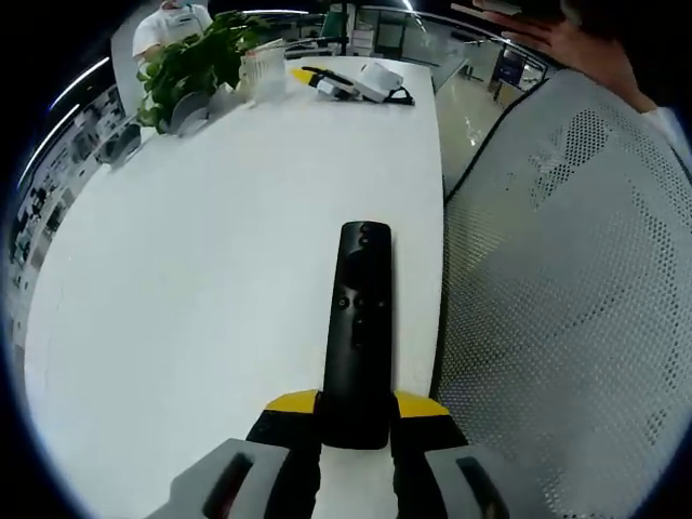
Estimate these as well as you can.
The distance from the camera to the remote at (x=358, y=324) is 0.119 metres.
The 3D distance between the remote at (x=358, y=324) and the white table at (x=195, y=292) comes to 0.134 metres.
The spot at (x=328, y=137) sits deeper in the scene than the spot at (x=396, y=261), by 0.089 metres.
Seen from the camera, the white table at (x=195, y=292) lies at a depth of 0.149 metres.
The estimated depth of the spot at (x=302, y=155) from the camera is 0.234 metres.
